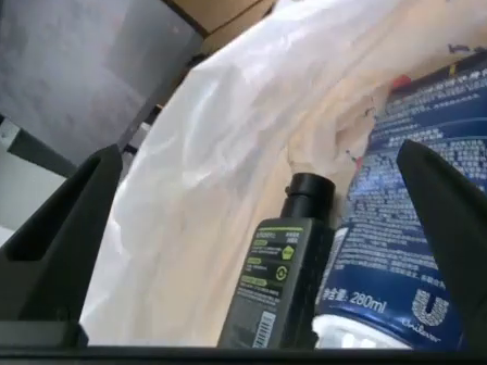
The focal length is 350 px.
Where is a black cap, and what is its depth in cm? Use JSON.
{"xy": [310, 190], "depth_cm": 23.2}
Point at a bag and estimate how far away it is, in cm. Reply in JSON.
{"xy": [266, 118], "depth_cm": 26.0}
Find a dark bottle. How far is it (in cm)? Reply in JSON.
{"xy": [272, 305], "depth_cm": 19.6}
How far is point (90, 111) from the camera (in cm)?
64.5
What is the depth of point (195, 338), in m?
0.239
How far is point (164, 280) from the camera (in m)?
0.234
